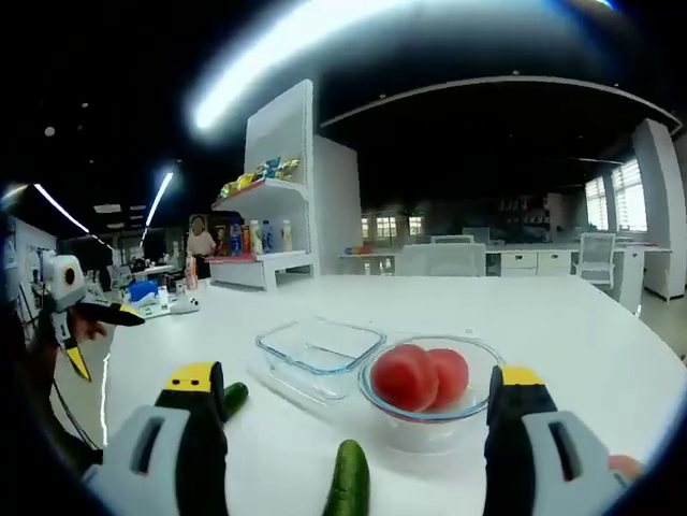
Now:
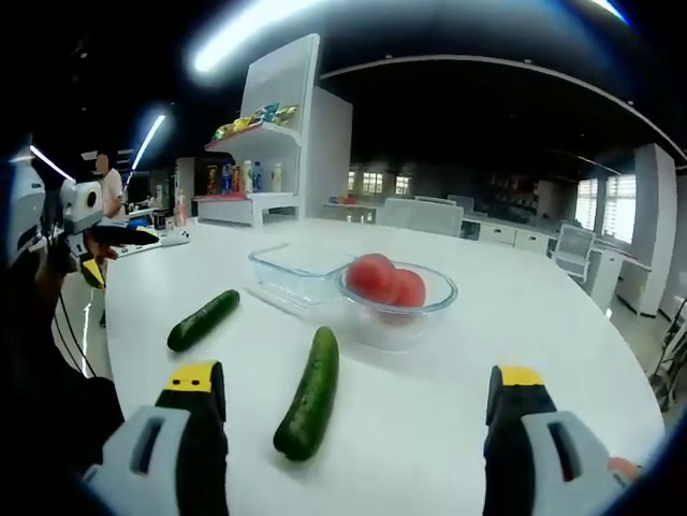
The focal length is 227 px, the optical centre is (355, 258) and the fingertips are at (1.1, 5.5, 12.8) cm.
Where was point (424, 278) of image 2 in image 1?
[464, 355]
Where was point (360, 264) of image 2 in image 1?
[386, 363]
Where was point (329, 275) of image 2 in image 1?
[350, 368]
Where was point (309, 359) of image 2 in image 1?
[333, 484]
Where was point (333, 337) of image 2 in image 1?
[360, 452]
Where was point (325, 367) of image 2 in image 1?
[352, 496]
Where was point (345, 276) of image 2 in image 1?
[369, 375]
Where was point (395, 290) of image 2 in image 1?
[432, 387]
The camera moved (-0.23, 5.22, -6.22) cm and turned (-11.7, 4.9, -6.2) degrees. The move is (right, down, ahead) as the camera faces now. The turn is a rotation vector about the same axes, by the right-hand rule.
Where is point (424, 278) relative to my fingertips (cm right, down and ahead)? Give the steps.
Same point in image 1: (464, 355)
Lens distortion: too large to triangulate
Depth by eye ≈ 35.5 cm
Right of the camera ≈ 11.2 cm
Down from the camera ≈ 3.4 cm
Offset = (right, down, depth) - fingertips = (11.2, 3.4, 35.5) - (1.1, 5.5, 12.8) = (10.1, -2.1, 22.7) cm
Between the fingers? no
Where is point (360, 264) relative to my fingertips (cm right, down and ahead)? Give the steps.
Same point in image 1: (386, 363)
Lens distortion: too large to triangulate
Depth by eye ≈ 27.2 cm
Right of the camera = (x - centre x) * depth / focal length = (360 - 355) * 27.2 / 227 = 0.6 cm
Down from the camera = (y - centre y) * depth / focal length = (264 - 258) * 27.2 / 227 = 0.7 cm
Offset = (right, down, depth) - fingertips = (0.6, 0.7, 27.2) - (1.1, 5.5, 12.8) = (-0.5, -4.8, 14.4) cm
Between the fingers? no
